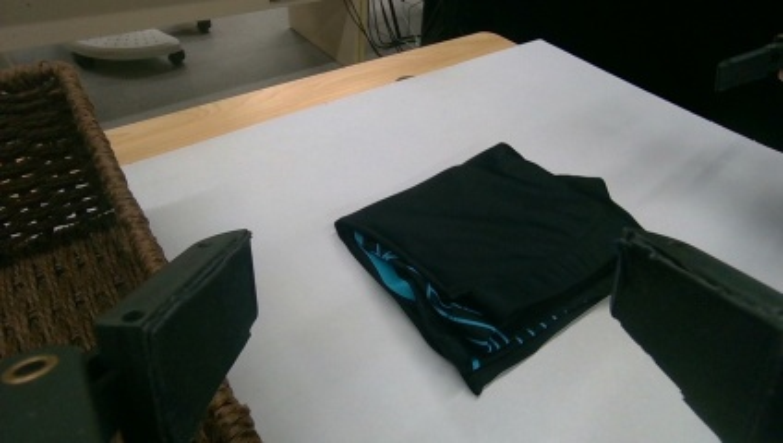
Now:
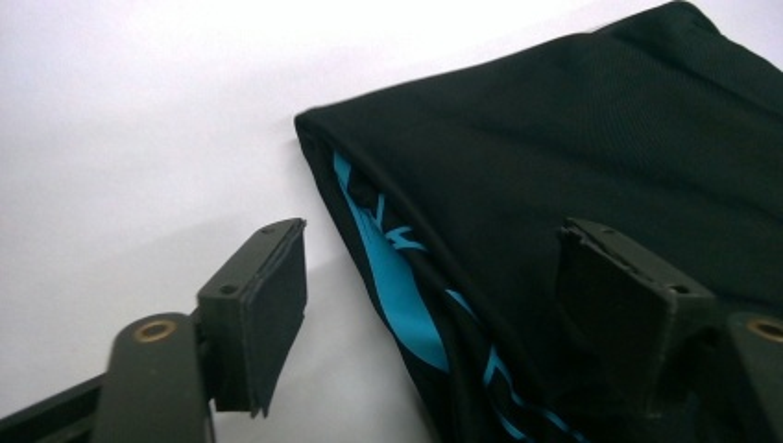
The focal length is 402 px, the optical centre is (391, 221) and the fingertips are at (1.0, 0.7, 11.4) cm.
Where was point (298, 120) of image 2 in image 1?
[336, 223]
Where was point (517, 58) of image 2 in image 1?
[428, 181]
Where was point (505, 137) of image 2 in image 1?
[424, 214]
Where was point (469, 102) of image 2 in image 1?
[408, 203]
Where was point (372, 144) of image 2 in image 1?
[370, 224]
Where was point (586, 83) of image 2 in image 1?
[458, 187]
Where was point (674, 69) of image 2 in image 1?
[497, 174]
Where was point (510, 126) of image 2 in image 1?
[426, 209]
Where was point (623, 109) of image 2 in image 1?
[475, 195]
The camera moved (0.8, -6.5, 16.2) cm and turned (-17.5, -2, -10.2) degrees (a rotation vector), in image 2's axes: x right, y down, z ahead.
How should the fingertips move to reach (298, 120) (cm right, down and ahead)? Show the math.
In image 1: (336, 223)
Lens distortion: small
Corrected for the turn = (336, 223) rotated by (17.5, 2, 10.2) degrees = (360, 88)
Disparity in x = 360 - 298 = 62 px
Pixels from centre = 360 - 391 = -31 px
Depth = (focal length * move right - pixels from centre * move ahead) / disparity = (402 * 0.8 - (-31) * 16.2) / 62 = (321.6 - (-502.2)) / 62 = 823.8 / 62 = 13.3 cm
Right of the camera = (x - centre x) * depth / focal length = (298 - 391) * 13.3 / 402 = -3.1 cm
Down from the camera = (y - centre y) * depth / focal length = (120 - 221) * 13.3 / 402 = -3.3 cm
From the fingertips = (right, down, depth) - fingertips = (-3.1, -3.3, 13.3) - (1.0, 0.7, 11.4) = (-4.1, -4.0, 1.9) cm
Is that point where the fingertips would close? no
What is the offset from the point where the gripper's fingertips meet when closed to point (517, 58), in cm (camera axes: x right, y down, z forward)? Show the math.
In image 1: (428, 181)
Lens distortion: small
Corrected for the turn = (428, 181) rotated by (17.5, 2, 10.2) degrees = (464, 59)
Disparity in x = 464 - 517 = -53 px
Pixels from centre = 464 - 391 = 73 px
Depth = (focal length * move right - pixels from centre * move ahead) / disparity = (402 * 0.8 - 73 * 16.2) / (-53) = (321.6 - 1182.6) / (-53) = -861 / (-53) = 16.2 cm
Right of the camera = (x - centre x) * depth / focal length = (517 - 391) * 16.2 / 402 = 5.1 cm
Down from the camera = (y - centre y) * depth / focal length = (58 - 221) * 16.2 / 402 = -6.6 cm
From the fingertips = (right, down, depth) - fingertips = (5.1, -6.6, 16.2) - (1.0, 0.7, 11.4) = (4.1, -7.3, 4.8) cm
Is that point where the fingertips would close? no
